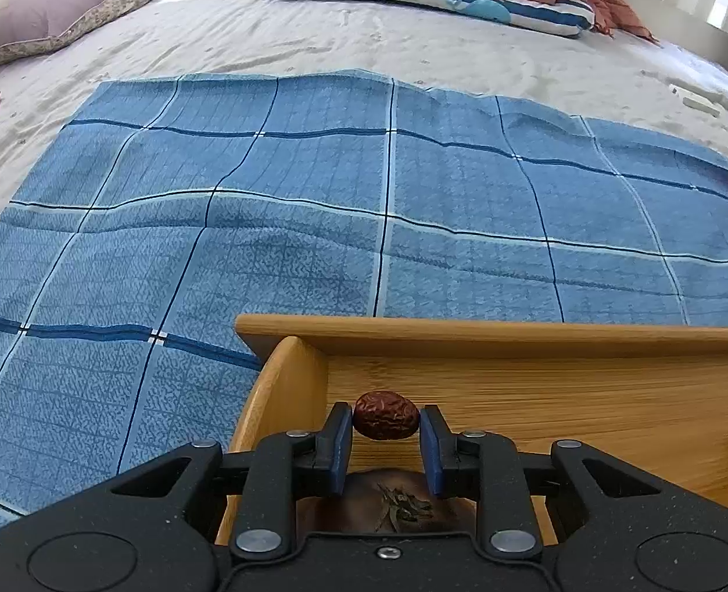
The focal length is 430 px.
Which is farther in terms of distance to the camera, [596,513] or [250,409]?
[250,409]

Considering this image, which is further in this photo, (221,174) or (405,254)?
(221,174)

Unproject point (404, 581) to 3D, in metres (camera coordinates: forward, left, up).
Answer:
(0.051, -0.005, -0.040)

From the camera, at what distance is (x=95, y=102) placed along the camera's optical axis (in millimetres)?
347

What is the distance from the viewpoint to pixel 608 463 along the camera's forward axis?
79mm

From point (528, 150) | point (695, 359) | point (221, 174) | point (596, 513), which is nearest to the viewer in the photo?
point (596, 513)

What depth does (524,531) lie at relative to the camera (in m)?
0.06

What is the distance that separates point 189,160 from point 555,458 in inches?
11.94

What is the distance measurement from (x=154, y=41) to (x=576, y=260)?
0.71 m

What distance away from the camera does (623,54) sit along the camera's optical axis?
71.7 centimetres

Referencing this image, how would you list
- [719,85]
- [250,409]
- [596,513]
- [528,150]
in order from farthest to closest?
[719,85] > [528,150] > [250,409] > [596,513]

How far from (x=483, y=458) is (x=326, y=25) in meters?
0.71

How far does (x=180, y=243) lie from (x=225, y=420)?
11.2cm

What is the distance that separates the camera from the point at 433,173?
30.2 centimetres

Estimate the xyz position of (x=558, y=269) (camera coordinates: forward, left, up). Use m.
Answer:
(0.256, -0.123, 0.018)

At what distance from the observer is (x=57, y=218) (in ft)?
0.85

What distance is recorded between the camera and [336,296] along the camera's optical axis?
0.23 meters

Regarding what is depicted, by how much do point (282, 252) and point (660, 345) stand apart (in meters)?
0.22

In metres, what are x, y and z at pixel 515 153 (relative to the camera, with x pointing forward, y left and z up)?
(0.334, -0.125, 0.121)

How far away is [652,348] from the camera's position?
0.669 feet

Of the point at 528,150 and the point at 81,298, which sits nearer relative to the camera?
the point at 81,298

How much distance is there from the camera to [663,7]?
0.99 m

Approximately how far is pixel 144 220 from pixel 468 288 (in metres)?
0.21
